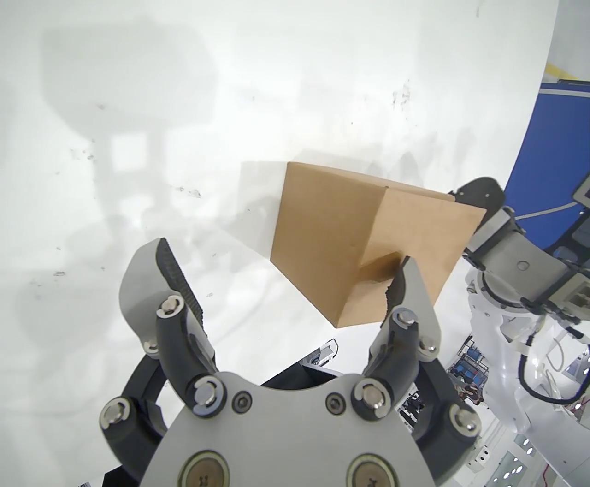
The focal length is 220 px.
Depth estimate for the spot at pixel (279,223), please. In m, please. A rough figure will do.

0.17

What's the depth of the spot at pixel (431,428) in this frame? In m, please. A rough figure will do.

0.06

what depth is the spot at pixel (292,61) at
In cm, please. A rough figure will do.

12

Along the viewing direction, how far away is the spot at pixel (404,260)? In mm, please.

113

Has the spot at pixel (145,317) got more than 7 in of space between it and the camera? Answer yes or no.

No

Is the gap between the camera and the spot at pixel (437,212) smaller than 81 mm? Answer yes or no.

No

